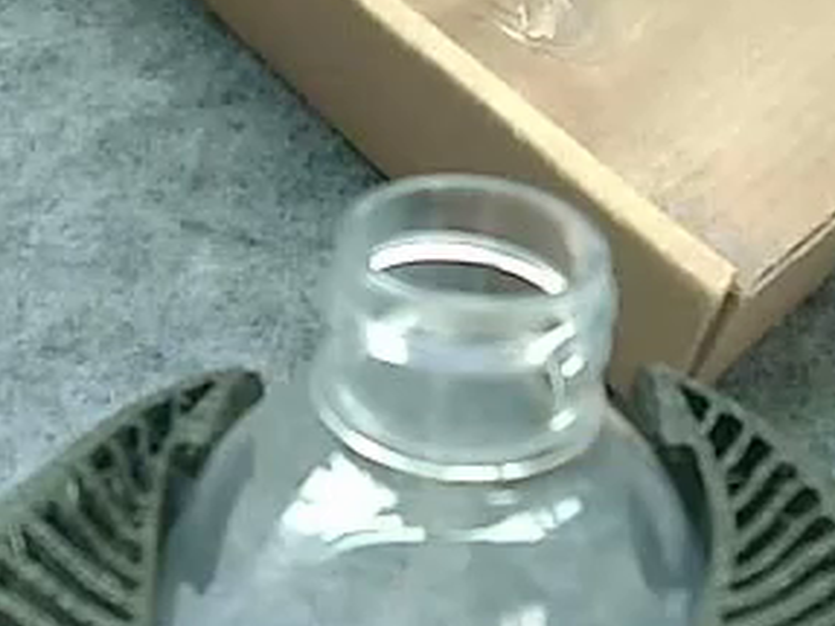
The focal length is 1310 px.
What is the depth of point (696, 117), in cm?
22.7
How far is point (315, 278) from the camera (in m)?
0.209
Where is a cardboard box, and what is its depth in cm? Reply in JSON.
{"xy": [734, 152], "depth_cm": 22.3}
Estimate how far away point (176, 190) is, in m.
0.217
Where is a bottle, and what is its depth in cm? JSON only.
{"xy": [432, 560], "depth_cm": 9.7}
